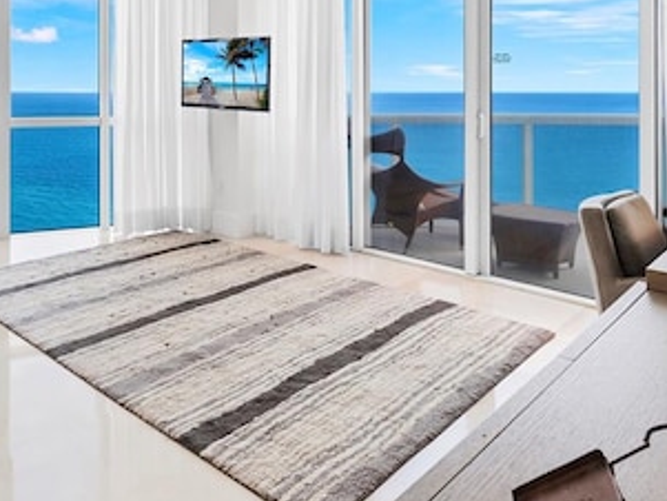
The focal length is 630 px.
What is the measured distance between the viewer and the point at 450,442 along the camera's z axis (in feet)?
8.12

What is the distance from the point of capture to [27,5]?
16.7 feet

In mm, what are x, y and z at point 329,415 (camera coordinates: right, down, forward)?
(-42, 617, 2584)

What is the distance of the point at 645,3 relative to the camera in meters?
3.58

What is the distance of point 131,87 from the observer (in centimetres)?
506

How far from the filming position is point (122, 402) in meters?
2.56

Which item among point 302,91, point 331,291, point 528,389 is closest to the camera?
point 528,389

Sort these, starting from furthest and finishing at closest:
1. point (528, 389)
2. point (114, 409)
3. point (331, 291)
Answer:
point (331, 291), point (114, 409), point (528, 389)

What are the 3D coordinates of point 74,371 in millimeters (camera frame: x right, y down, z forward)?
(-1169, 540, 2774)

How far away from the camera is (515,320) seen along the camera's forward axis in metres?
3.76

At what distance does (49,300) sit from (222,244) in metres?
1.71

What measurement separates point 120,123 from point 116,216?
31.7 inches

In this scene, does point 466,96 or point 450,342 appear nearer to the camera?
point 450,342

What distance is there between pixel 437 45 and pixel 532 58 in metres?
0.66

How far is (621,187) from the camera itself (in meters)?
3.98

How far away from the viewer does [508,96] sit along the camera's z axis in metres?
4.17

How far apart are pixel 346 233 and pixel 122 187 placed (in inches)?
75.8

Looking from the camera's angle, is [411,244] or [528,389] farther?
[411,244]

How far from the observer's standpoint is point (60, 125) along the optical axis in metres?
4.96

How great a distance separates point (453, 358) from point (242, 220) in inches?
105

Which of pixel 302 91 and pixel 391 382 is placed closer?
pixel 391 382

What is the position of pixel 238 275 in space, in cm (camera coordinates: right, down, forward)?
(-66, 16, 427)

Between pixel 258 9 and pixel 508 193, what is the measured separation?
2.48m
